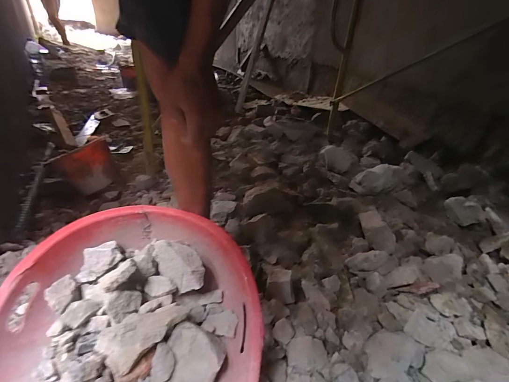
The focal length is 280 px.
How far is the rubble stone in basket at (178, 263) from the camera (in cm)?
55.9
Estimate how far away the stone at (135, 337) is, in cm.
45.6
